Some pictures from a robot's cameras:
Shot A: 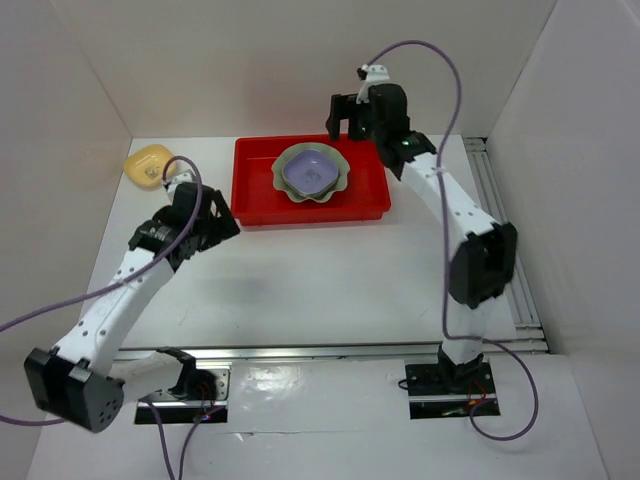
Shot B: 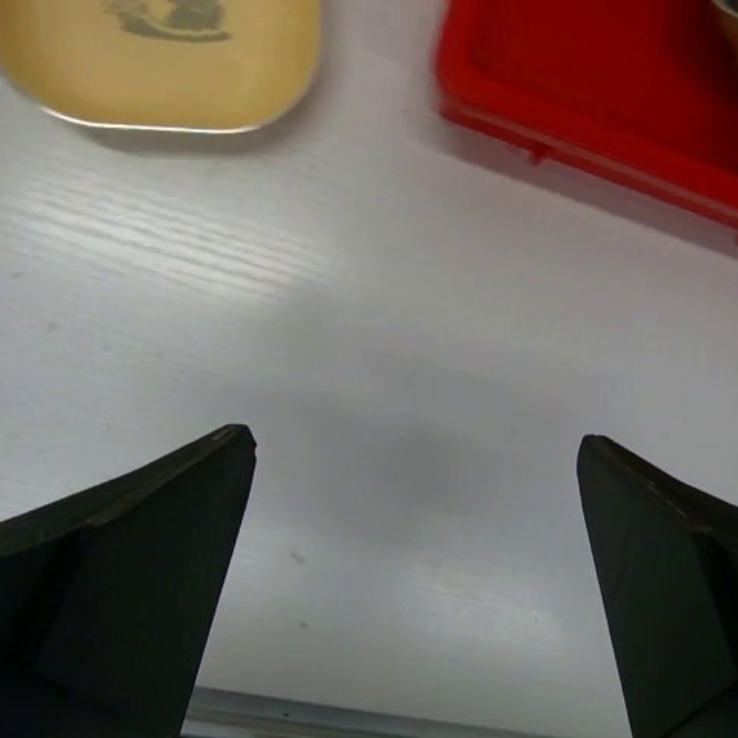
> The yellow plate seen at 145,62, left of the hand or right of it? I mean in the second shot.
My answer: left.
